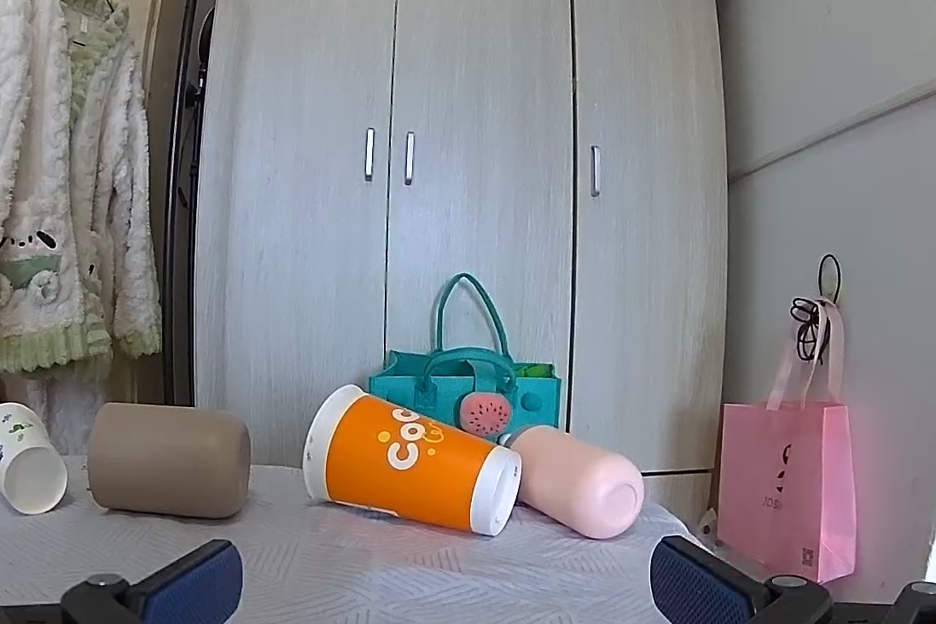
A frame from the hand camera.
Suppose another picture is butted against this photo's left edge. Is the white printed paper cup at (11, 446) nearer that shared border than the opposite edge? yes
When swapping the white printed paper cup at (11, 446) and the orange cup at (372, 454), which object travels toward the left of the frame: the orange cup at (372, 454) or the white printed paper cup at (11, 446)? the orange cup
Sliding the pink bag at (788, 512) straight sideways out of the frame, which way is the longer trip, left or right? left
